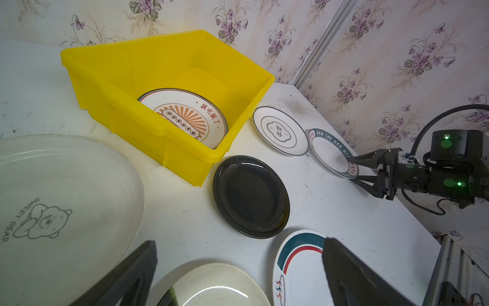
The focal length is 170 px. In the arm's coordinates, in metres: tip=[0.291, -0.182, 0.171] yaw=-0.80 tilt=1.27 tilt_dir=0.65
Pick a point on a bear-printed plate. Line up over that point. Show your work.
Bear-printed plate: pixel (66, 190)
Going straight down, the gripper lands at: (189, 295)
Gap right in the image ≈ -0.170 m
Gap up in the image ≈ 0.091 m
Image right, in the arm's axes = (cos(yaw), sin(yaw)) = (cos(-0.80), sin(-0.80)) = (0.697, -0.717)
Image up, in the arm's axes = (-sin(yaw), cos(yaw)) = (0.717, 0.697)
Move = gap right × image right + gap up × image up = -0.170 × (0.697, -0.717) + 0.091 × (0.717, 0.697) = (-0.053, 0.185) m
Goal = tip + move = (0.291, -0.182) + (-0.053, 0.185) = (0.238, 0.003) m
Length of the move = √((-0.053)² + 0.185²) = 0.192 m
Lined up already (within 0.02 m)? 0.192 ≥ 0.02, so no
